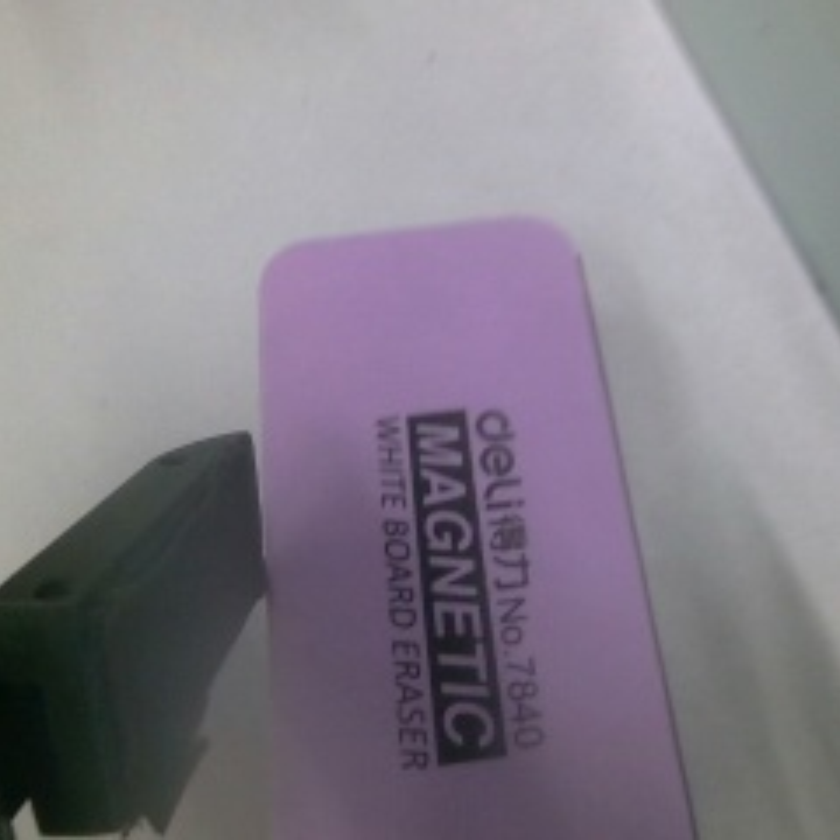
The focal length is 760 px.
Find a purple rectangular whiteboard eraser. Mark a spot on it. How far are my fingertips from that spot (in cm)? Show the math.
Where the fingertips would meet: at (570, 463), depth ≈ 11.2 cm
Purple rectangular whiteboard eraser: at (470, 708), depth ≈ 9.4 cm
Forward = object depth - fingertip depth = 9.4 - 11.2 = -1.8 cm
Right of the fingertips ≈ -1.4 cm
Down from the fingertips ≈ 2.9 cm
Straight-line distance = √(forward² + right² + down²) = √((-1.8)² + (-1.4)² + 2.9²) = 3.7 cm
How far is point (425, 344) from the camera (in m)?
0.113
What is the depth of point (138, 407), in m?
0.143
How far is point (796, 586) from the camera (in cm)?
12.8
